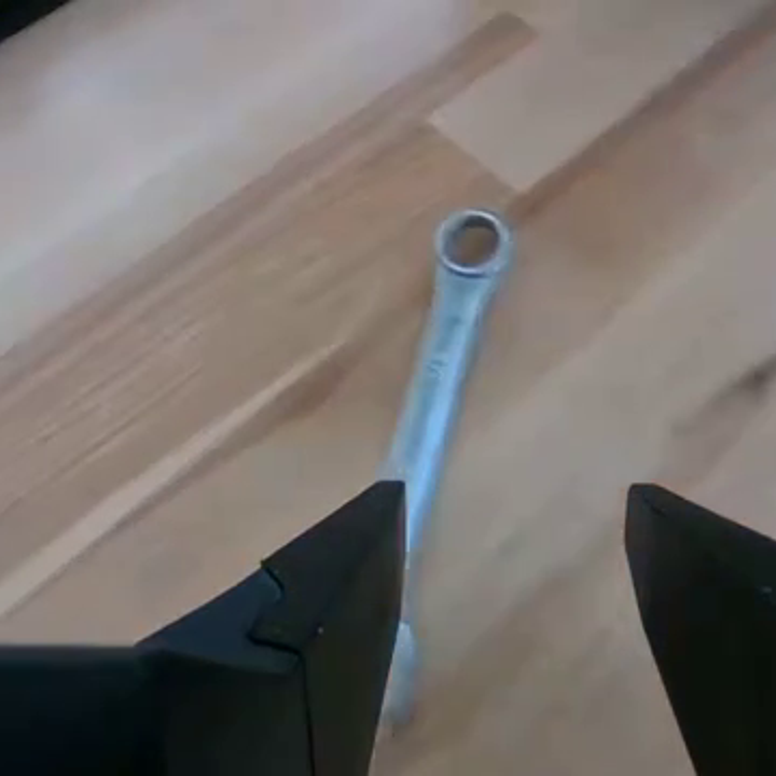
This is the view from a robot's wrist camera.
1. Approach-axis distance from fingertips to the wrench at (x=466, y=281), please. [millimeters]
85 millimeters
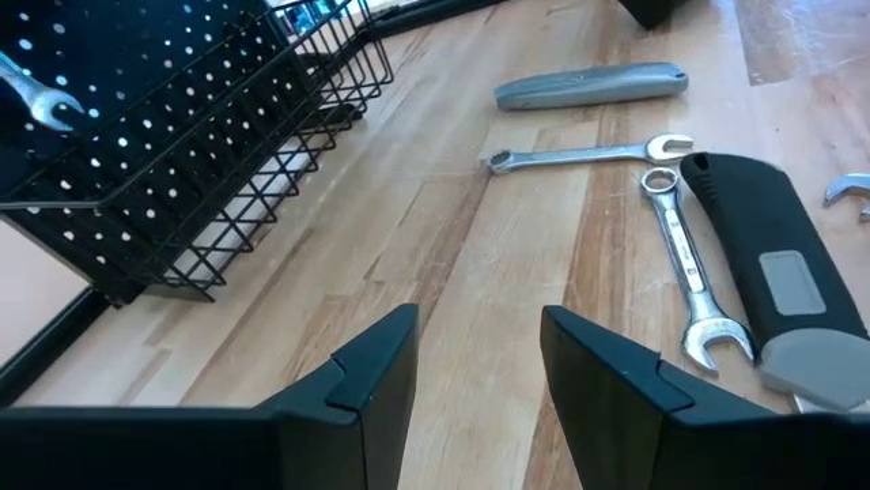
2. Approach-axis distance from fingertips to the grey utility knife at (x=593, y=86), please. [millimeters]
243 millimeters
